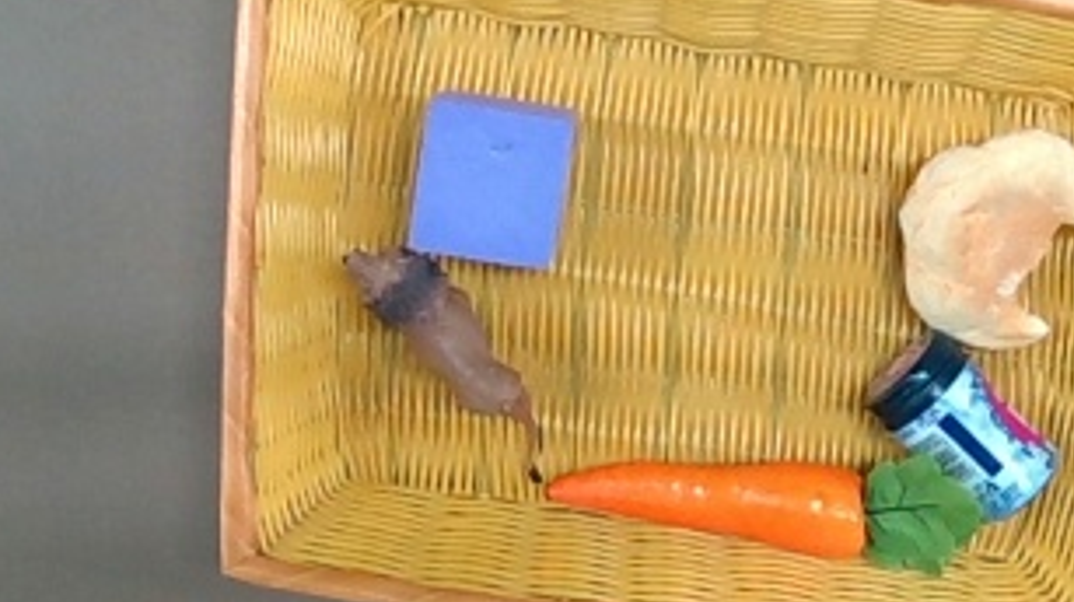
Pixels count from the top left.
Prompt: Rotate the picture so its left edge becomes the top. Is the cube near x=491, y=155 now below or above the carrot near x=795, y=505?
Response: Above.

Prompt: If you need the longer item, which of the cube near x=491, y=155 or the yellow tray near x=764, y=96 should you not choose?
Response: The cube.

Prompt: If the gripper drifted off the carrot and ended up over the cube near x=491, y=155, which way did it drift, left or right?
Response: Left.

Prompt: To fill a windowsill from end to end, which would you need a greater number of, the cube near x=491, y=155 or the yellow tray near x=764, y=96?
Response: The cube.

